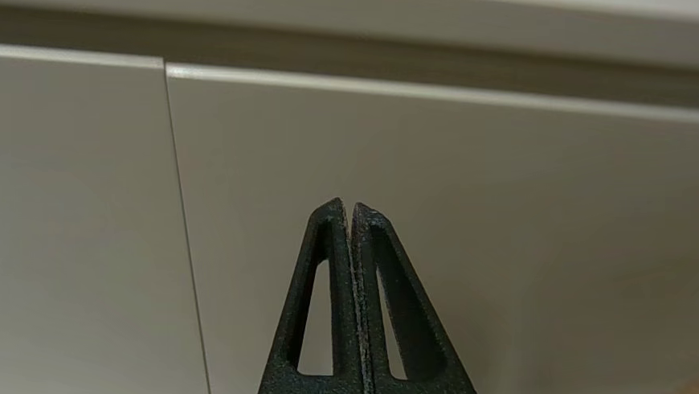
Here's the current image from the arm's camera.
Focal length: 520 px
What is the distance between the camera and the cabinet doors at (434,244)? I need it in inches. -> Its depth is about 14.1 inches.
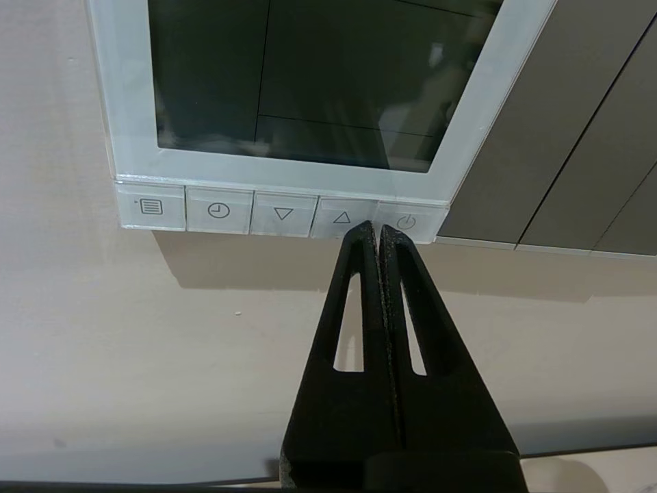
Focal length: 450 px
What is the distance between the camera and the power button at (406,221)? I need it in inches. -> Its depth is about 5.0 inches.
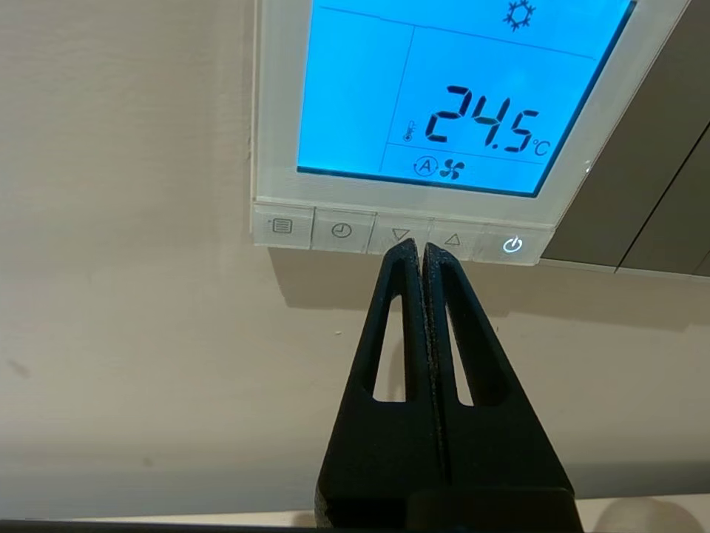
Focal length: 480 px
What is the distance between the camera and the lit power button at (513,244)? I need it in inches. -> Its depth is about 5.6 inches.
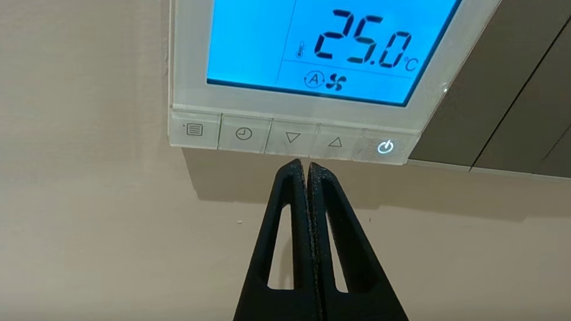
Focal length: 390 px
What is the distance between the camera and the lit power button at (385,147)? I need it in inches. -> Its depth is about 5.6 inches.
